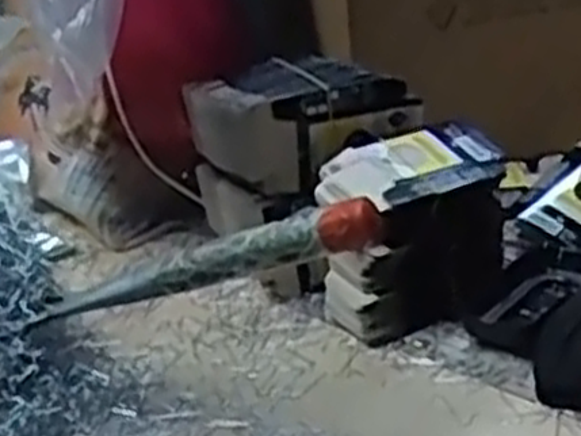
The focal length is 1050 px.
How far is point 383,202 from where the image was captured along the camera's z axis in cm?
67.2

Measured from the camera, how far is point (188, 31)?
0.82 metres

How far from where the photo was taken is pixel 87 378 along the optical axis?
68.4cm

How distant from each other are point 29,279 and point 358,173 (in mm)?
222

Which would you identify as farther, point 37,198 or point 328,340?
point 37,198

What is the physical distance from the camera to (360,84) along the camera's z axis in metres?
0.73

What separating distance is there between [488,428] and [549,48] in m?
0.41

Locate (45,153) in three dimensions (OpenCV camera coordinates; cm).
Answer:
(-21.7, -5.7, 93.3)

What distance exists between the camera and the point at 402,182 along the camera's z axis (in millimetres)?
683

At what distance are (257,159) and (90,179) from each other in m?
0.22

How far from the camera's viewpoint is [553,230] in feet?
2.56

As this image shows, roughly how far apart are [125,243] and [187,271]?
0.29 meters

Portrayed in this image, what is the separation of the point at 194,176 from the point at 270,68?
11.6cm

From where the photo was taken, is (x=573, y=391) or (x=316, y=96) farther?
(x=316, y=96)

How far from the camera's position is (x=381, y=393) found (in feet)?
2.10

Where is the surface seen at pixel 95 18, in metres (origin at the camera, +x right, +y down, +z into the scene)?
(-0.136, -0.139, 0.735)

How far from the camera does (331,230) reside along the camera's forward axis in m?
0.57

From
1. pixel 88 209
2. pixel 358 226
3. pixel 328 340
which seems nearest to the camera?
pixel 358 226

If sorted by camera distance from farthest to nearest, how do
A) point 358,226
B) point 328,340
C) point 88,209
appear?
1. point 88,209
2. point 328,340
3. point 358,226

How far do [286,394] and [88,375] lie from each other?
0.439 ft

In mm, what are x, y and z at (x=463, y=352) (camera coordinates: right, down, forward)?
(111, 86, 669)

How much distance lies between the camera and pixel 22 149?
37.14 inches
